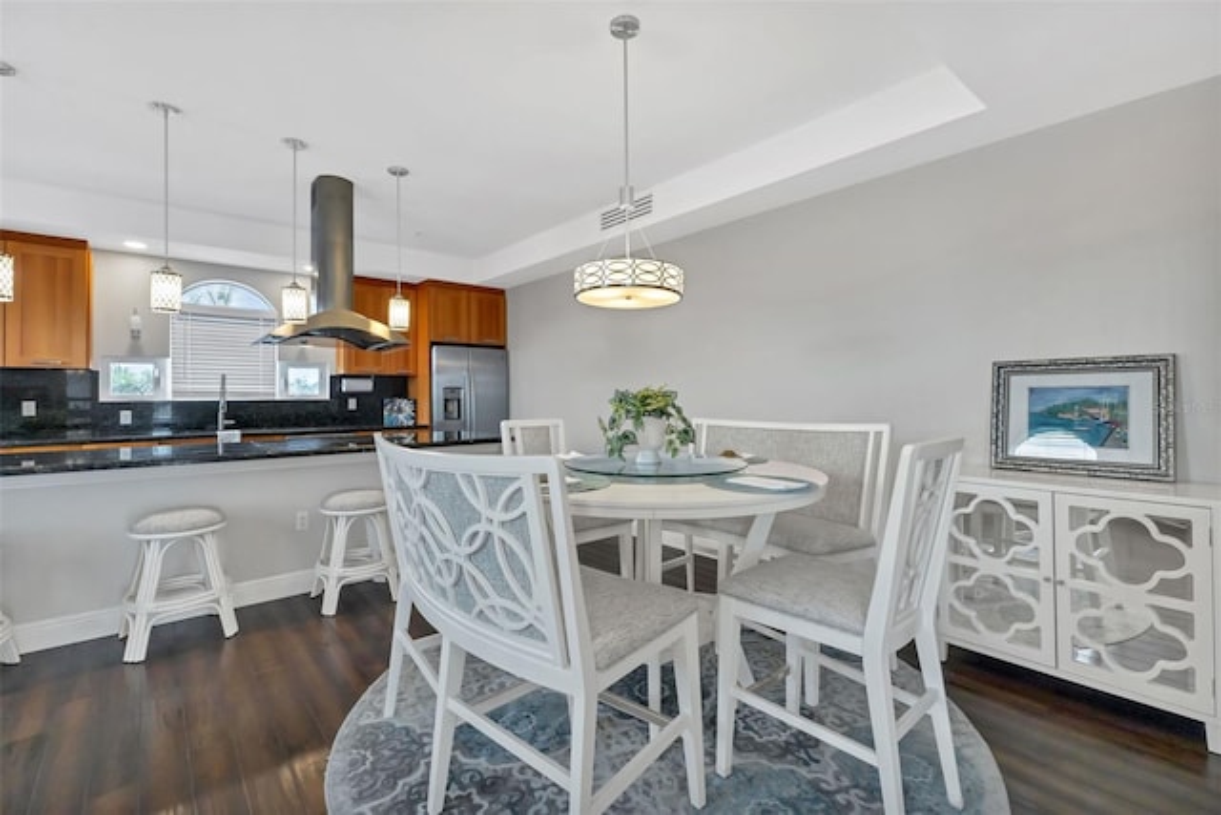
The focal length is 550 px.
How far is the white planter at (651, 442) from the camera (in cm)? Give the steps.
Edge pixels: (652, 416), (647, 467)
True span: about 19.1 cm
Span in pixels = sqrt((652 - 647)^2 + (467 - 416)^2) = 51 px
Distance = focal length * true span / span in pixels = 550 * 19.1 / 51 = 206.0 cm
